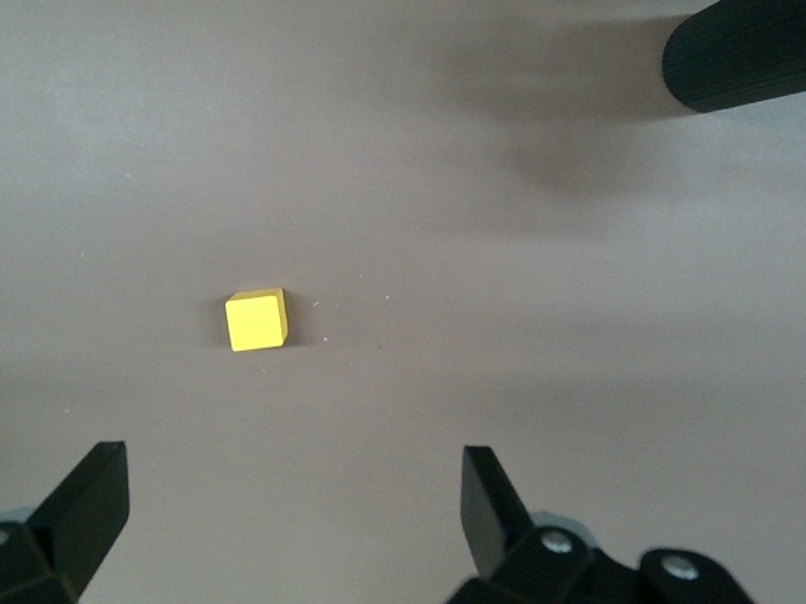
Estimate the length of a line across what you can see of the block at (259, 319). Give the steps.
Actual size ≈ 5.8 cm
Opposite edges: (227, 323), (287, 316)
Apparent size = √((287 − 227)² + (323 − 316)²) = 60 px
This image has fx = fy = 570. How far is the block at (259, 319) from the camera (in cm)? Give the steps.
Distance = focal length × actual size / apparent size = 570 × 5.8 / 60 = 55.1 cm
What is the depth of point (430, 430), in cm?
60.0
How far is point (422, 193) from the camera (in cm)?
57.2
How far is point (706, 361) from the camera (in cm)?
58.4
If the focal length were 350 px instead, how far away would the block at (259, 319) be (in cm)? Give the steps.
Distance = focal length × actual size / apparent size = 350 × 5.8 / 60 = 33.8 cm
